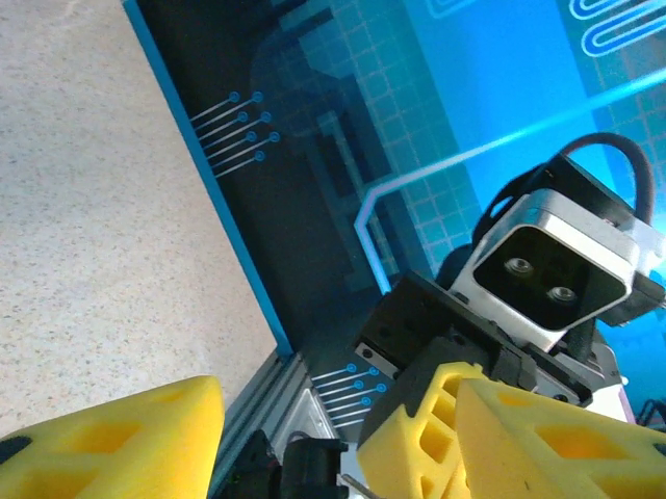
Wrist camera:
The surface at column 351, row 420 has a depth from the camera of 79.0 cm.
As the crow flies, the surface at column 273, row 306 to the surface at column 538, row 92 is 57.6 cm.
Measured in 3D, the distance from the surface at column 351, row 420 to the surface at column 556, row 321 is 70.5 cm.
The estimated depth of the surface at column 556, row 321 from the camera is 15.8 cm.
